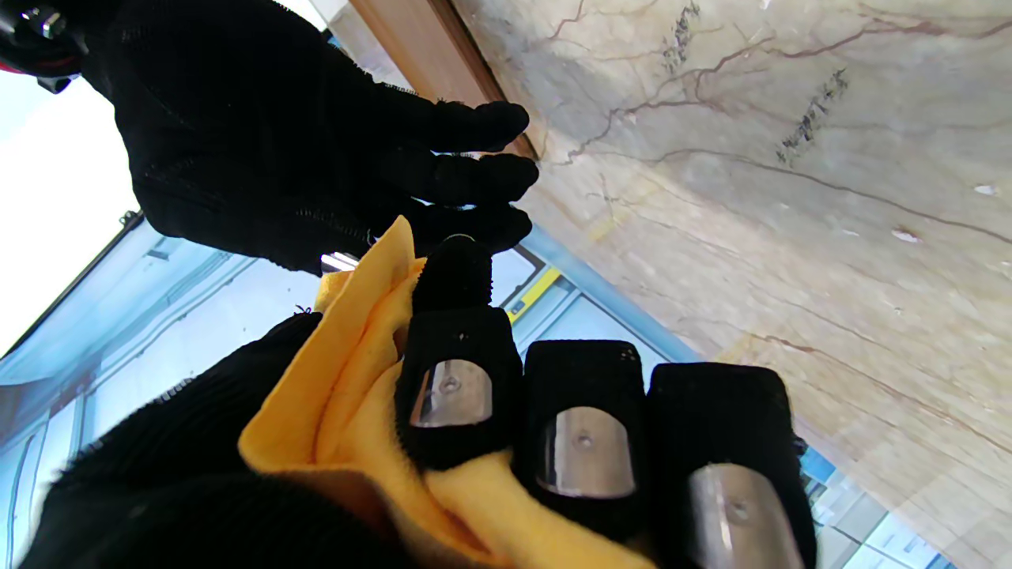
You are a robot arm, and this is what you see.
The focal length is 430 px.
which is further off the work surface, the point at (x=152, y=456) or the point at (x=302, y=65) It's the point at (x=152, y=456).
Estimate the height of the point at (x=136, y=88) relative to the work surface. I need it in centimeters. Its height is 15.1 centimeters.
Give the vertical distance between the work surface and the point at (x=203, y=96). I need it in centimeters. Its height is 13.9 centimeters.
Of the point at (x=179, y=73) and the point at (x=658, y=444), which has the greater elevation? The point at (x=179, y=73) is higher.
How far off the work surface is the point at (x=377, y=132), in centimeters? It's 10.2 centimeters up.
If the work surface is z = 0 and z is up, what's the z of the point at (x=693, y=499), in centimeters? It's 11.3 centimeters up.
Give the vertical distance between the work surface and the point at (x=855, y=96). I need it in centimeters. It's 0.0 centimeters up.
